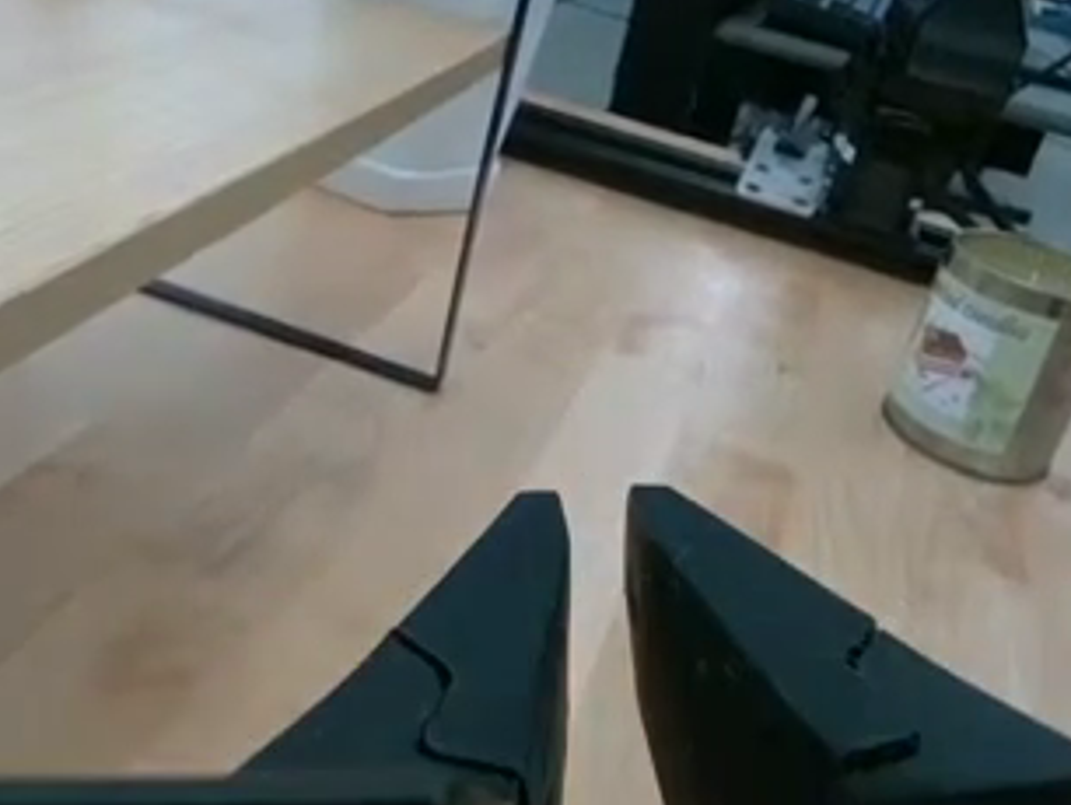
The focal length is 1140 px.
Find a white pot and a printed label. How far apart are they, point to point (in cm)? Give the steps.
White pot: at (414, 176), depth ≈ 61.9 cm
Printed label: at (981, 341), depth ≈ 47.5 cm
Gap in the image plane ≈ 26.2 cm
Depth gap = 61.9 - 47.5 = 14.4 cm
Distance = sqrt(gap in the image plane^2 + depth gap^2) = sqrt(26.2^2 + 14.4^2) = 29.9 cm
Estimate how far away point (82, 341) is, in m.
0.440
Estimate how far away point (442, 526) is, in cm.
38.3
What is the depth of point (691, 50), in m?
1.073
